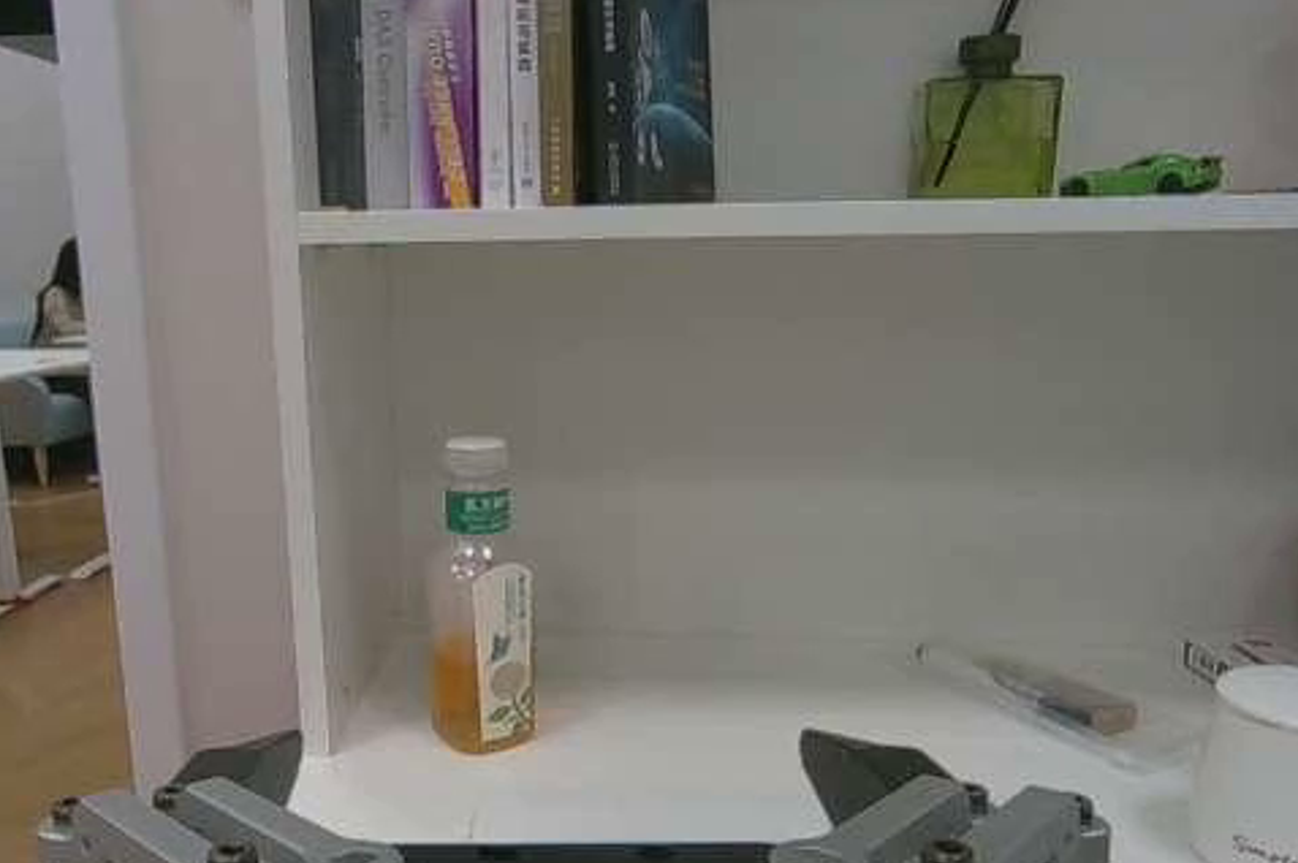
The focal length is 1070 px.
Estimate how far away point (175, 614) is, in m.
0.96
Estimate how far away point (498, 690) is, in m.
0.69
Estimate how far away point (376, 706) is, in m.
0.78
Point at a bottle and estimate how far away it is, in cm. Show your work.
Location: (479, 592)
Edge pixels: (475, 437), (484, 752)
Size in the image = √((484 − 475)² + (752 − 437)²) = 315 px
True size ≈ 20.5 cm
Distance = focal length × true size / size in the image = 1070 × 20.5 / 315 = 69.6 cm
